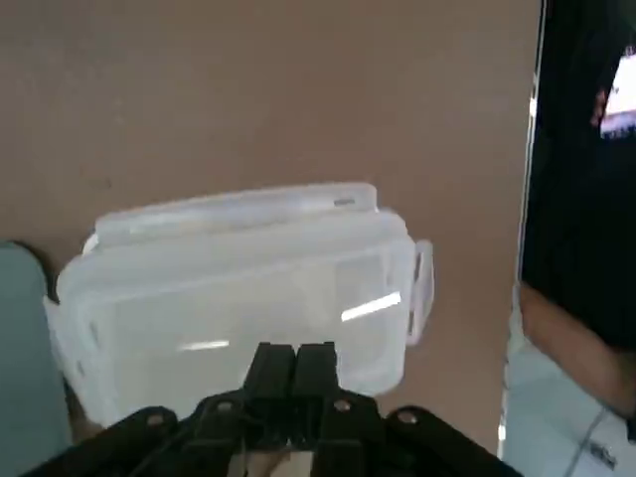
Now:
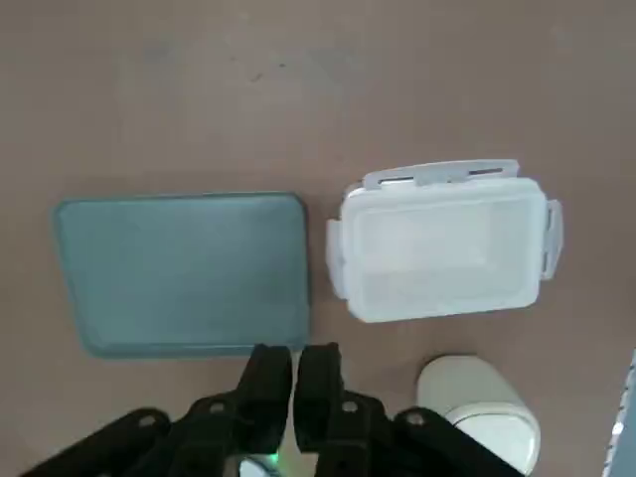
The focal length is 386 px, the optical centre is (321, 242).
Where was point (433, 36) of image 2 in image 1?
[233, 17]
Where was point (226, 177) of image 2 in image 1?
out of view
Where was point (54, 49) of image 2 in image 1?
out of view
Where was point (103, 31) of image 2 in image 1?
out of view
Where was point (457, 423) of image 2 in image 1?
out of view
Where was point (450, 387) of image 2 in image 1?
out of view
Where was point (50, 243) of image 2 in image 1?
out of view
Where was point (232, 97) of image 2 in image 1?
out of view
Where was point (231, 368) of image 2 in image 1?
out of view
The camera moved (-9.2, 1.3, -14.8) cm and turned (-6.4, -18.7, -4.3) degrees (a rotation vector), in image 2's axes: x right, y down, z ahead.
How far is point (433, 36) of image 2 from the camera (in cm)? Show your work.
Same point in image 1: (233, 17)
Lens distortion: small
With the camera's turn undone = (233, 17) rotated by (6.4, 18.7, 4.3) degrees = (379, -43)
Parallax in y = -43 - 36 = -79 px
Pixels from centre = -43 - 242 = -285 px
Depth = (focal length * move down - pixels from centre * move ahead) / parallax = (386 * 1.3 - (-285) * (-14.8)) / (-79) = (501.8 - 4218) / (-79) = -3716.2 / (-79) = 47.0 cm
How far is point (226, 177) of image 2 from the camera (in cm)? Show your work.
Same point in image 1: out of view, so can't triangulate
Estimated depth ≈ 52.0 cm
